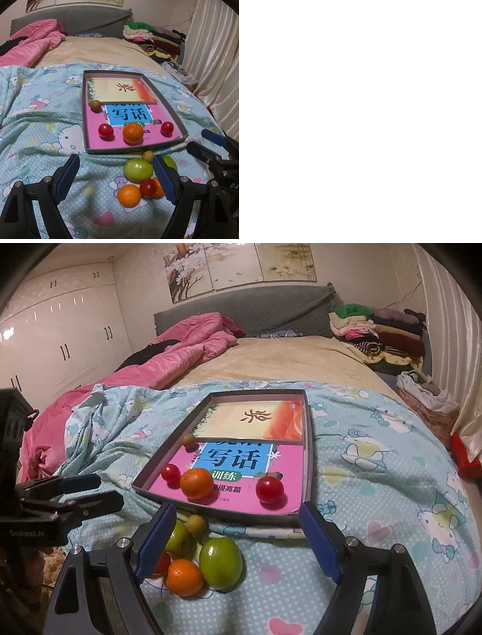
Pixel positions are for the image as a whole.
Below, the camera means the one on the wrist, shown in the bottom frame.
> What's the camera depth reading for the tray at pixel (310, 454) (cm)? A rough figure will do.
22
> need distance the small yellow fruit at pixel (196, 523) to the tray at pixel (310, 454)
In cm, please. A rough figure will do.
15
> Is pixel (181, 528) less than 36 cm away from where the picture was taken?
yes
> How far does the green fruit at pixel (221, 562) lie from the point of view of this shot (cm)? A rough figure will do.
15
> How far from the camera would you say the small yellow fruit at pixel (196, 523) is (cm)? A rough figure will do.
18
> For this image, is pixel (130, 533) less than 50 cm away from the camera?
yes
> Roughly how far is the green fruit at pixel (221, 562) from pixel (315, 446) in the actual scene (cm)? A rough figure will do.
21
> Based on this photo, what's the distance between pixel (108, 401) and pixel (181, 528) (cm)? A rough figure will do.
50
